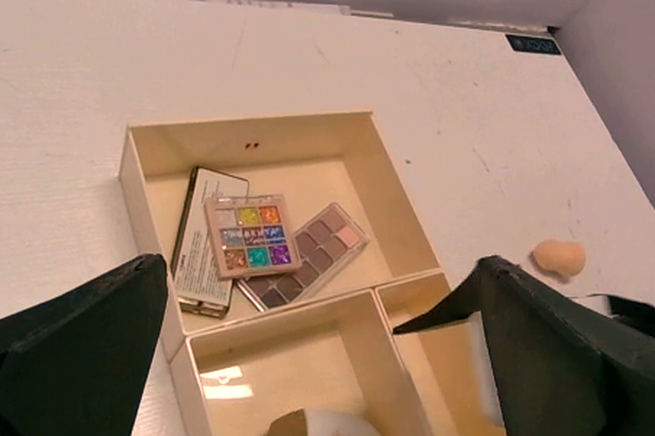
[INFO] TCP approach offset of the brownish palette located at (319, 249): 213mm
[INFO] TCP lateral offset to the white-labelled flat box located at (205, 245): left by 107mm
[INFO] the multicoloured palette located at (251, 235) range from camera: 479mm
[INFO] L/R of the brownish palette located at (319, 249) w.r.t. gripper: left
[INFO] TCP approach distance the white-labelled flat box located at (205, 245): 185mm
